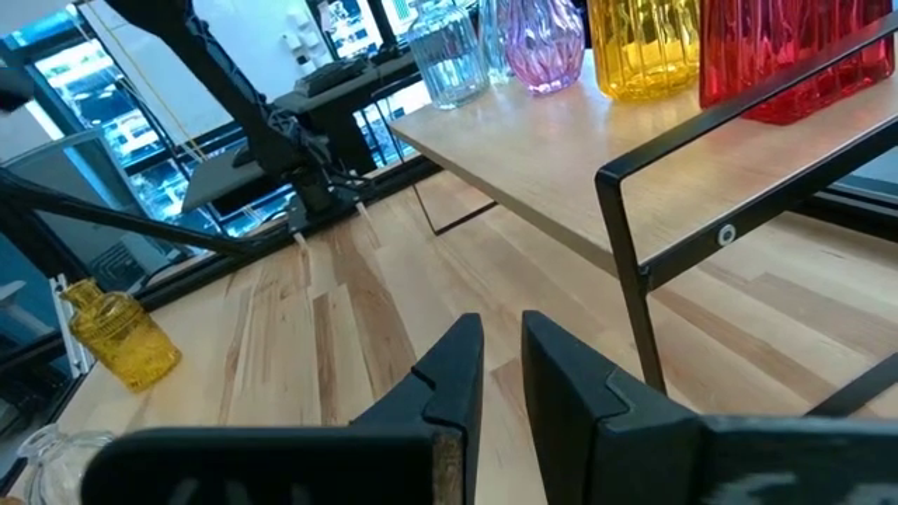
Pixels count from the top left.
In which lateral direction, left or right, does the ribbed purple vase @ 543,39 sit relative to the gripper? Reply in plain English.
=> My answer: right.
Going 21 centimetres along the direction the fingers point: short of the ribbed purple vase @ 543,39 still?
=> yes
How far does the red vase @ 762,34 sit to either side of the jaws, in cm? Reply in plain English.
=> Close to 11.6 centimetres right.
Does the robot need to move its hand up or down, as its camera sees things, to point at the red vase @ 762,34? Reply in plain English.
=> Shift up, then it points at the red vase @ 762,34.
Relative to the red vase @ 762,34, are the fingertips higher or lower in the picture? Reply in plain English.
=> The fingertips are lower in the picture.
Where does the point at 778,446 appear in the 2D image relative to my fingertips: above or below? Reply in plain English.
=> In the 2D image, the point at 778,446 is below the fingertips.
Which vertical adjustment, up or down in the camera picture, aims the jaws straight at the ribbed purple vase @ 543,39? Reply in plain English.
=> Shift up, then it points at the ribbed purple vase @ 543,39.
